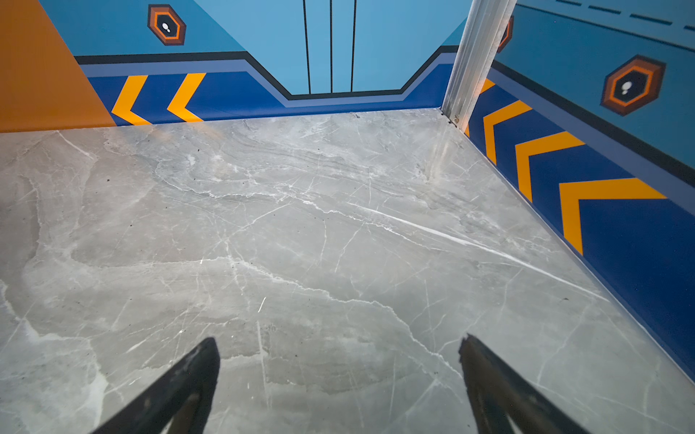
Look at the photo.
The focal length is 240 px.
What is the distance between the camera and the spot at pixel [273, 87]? (in centimeters)

40.5 cm.

The spot at pixel [291, 132]: less than 10 cm from camera?

No.

From this vantage point, how far off is the spot at pixel [551, 98]? (in centimeters)

29.8 cm.

How far is the spot at pixel [88, 169] located from the spot at pixel [291, 132]? (in centimeters)

25.3 cm.

